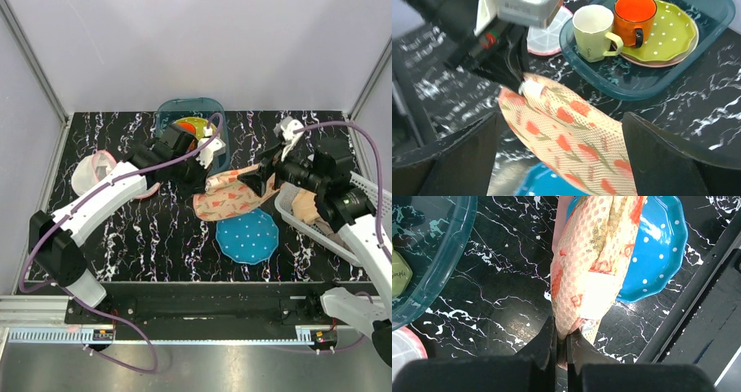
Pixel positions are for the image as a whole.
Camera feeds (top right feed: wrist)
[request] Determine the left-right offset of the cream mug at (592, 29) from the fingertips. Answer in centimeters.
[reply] 6.2 cm to the right
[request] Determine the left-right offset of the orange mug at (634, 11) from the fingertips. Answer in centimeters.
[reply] 15.6 cm to the right
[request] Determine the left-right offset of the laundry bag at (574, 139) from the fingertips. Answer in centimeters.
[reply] 1.6 cm to the right
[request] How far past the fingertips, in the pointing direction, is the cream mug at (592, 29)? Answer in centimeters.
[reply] 29.4 cm
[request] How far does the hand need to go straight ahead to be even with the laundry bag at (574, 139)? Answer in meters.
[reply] 0.040 m
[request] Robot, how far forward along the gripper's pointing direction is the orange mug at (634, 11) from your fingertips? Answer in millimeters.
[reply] 349 mm
